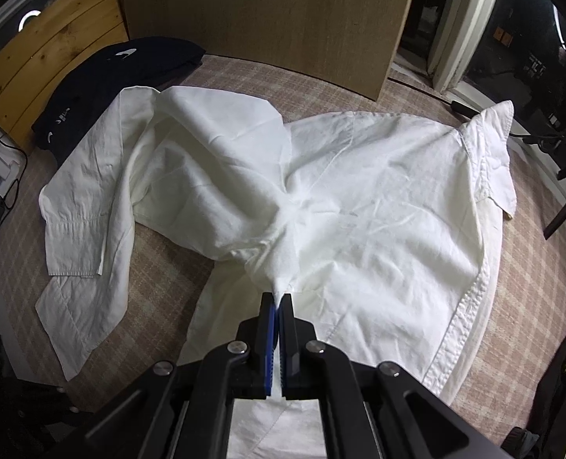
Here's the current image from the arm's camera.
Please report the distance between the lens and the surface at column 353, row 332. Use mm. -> 139 millimetres.
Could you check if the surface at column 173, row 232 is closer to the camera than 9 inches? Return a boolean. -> True
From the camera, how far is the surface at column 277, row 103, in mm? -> 233 millimetres.
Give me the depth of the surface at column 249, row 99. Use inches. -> 6.9 inches.
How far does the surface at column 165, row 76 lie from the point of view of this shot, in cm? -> 23.7 centimetres.
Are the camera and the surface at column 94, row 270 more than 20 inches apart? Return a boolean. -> False
